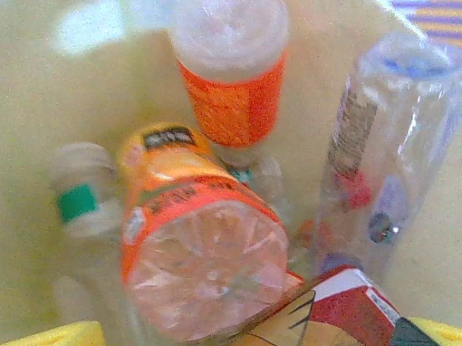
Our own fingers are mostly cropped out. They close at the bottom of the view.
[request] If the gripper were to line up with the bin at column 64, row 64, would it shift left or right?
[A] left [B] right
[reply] A
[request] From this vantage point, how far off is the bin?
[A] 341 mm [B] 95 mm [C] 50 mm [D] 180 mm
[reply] D
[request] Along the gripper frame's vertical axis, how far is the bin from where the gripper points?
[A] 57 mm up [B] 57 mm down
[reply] A
